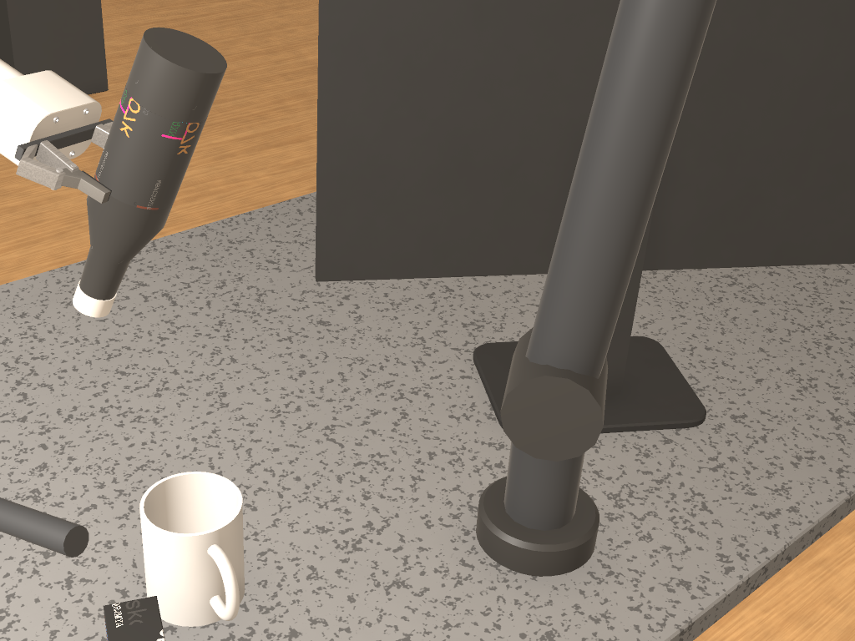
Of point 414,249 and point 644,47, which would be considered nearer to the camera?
point 644,47

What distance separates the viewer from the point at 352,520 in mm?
1004

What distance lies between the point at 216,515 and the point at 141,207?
261 millimetres

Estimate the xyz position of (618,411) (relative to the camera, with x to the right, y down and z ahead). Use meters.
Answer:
(0.195, 0.093, 1.160)

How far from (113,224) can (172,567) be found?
26.0 cm

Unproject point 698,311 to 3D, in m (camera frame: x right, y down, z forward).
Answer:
(0.328, -0.011, 1.375)

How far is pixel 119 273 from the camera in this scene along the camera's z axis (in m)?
0.874

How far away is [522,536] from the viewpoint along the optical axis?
3.106 ft

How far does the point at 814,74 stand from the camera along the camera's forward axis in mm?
1072

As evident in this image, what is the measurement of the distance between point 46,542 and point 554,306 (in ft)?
1.305

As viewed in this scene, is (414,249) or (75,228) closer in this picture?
(414,249)

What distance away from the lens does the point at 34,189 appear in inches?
124.55

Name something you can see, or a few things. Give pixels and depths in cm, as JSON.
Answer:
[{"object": "monitor", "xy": [504, 132], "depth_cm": 104.3}, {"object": "mug", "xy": [194, 557], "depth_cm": 84.9}]

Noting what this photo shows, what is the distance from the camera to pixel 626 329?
1148mm

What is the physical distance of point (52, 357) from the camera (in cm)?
120.1

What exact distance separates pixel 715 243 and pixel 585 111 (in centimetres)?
21.1

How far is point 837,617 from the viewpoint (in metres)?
1.899

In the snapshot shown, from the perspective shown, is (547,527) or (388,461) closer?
(547,527)
